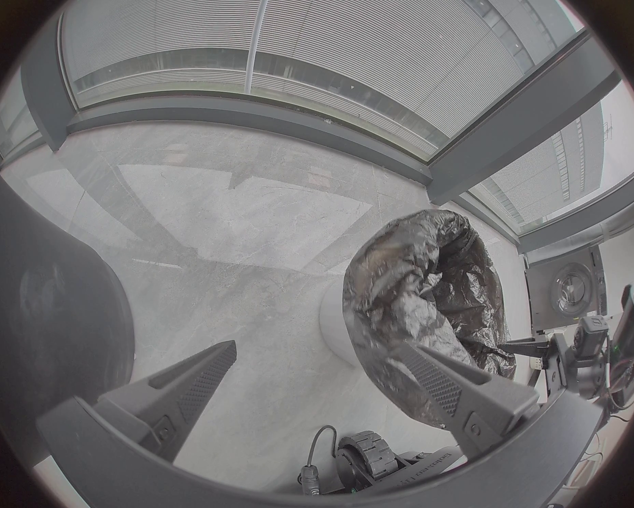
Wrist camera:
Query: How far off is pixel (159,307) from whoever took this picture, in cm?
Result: 23.6 cm from the camera.
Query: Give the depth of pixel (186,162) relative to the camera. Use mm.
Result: Somewhere near 322 mm.
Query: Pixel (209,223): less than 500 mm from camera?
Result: yep
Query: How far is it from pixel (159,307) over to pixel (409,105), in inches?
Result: I'd say 32.5 in.
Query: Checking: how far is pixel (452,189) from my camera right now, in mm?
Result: Around 485 mm.
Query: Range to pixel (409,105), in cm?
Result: Its depth is about 42.5 cm.
